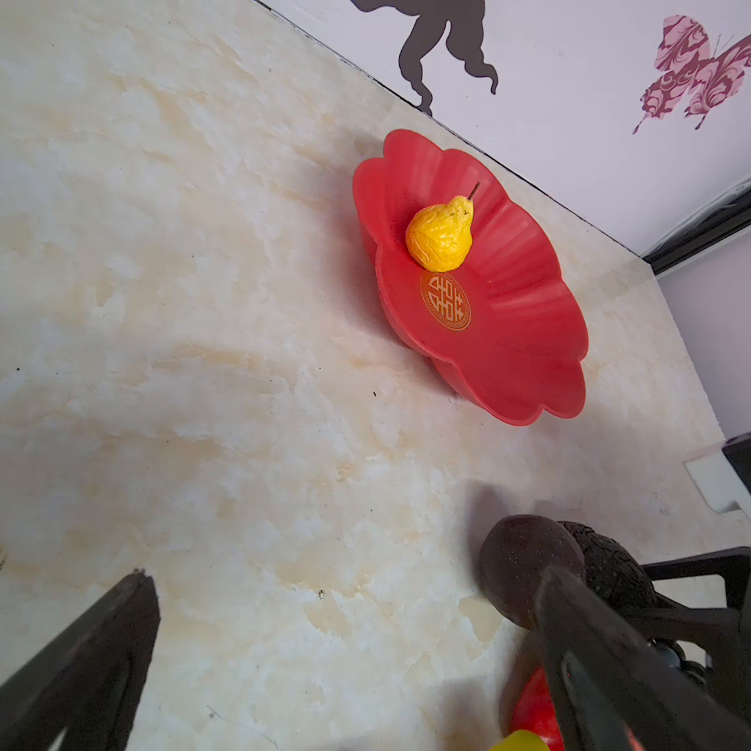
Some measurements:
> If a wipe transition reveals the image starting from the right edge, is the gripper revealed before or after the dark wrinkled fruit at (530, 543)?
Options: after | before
after
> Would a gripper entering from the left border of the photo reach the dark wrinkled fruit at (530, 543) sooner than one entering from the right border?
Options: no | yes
no
